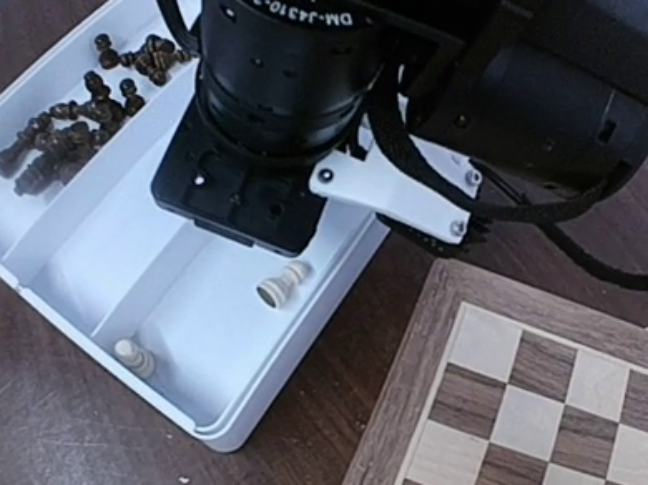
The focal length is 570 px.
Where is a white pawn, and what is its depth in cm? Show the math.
Location: (274, 289)
Edges: (264, 301), (302, 263)
Apparent size = sqrt((302 - 264)^2 + (301 - 263)^2) = 54 px
True size: about 3.0 cm
Depth = focal length * true size / apparent size = 570 * 3.0 / 54 = 31.7 cm
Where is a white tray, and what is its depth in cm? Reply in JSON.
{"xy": [113, 268], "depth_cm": 30.8}
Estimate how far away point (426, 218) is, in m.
0.229
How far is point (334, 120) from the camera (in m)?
0.176
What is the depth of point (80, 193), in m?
0.310
